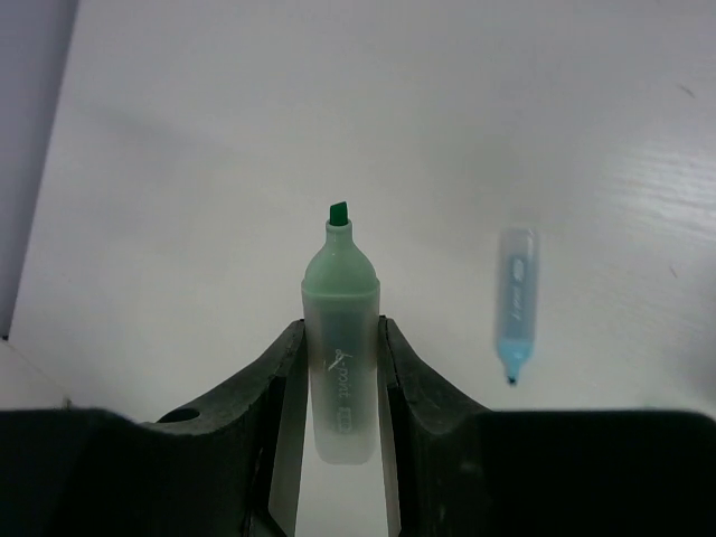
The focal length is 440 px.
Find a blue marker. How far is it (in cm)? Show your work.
Pixel: (518, 245)
Endpoints: (513, 384), (520, 230)
Size in pixels = √((520 - 513)² + (384 - 230)²) = 154 px
Actual size ≈ 10.3 cm
Depth = focal length × actual size / size in pixels = 440 × 10.3 / 154 = 29.4 cm
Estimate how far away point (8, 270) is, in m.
0.59
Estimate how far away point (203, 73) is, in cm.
43.2
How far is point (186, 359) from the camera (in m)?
0.44
